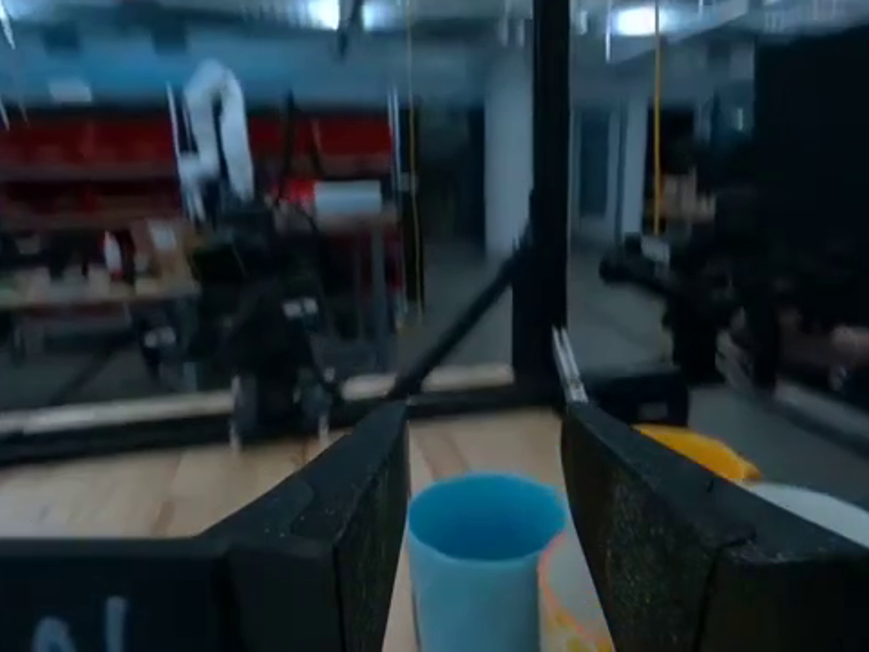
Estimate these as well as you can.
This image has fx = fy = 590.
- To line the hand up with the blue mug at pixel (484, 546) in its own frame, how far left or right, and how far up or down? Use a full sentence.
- Aligning the claw with the blue mug at pixel (484, 546) in the tool frame takes 1.3 cm to the right and 17.7 cm down.
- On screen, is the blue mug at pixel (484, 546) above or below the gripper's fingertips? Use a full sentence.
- In the picture, the blue mug at pixel (484, 546) is below the gripper's fingertips.
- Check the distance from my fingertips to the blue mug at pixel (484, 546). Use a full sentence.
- From the fingertips, the distance to the blue mug at pixel (484, 546) comes to 25.3 cm.
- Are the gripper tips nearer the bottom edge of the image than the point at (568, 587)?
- No.
